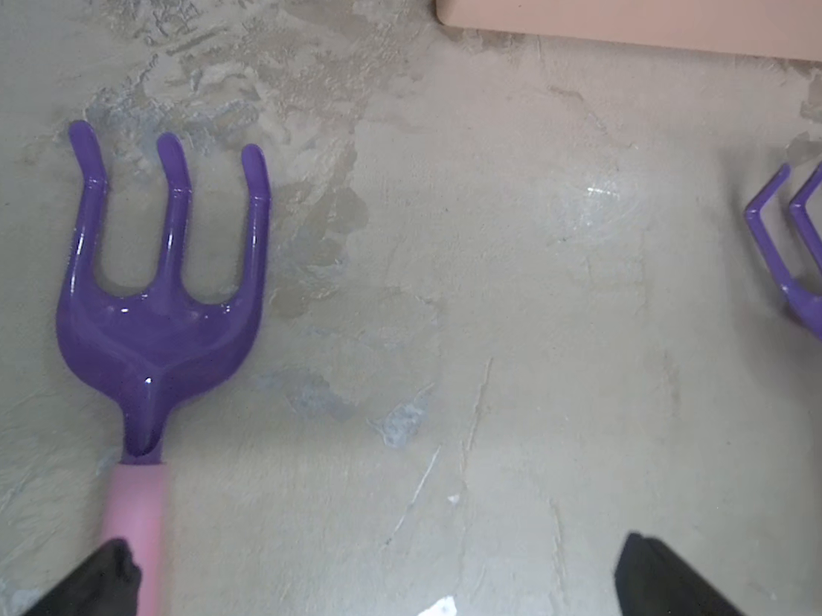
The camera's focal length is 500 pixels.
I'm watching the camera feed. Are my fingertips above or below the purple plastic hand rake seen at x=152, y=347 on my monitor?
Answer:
below
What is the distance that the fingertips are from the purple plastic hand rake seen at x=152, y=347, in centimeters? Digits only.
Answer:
12.3
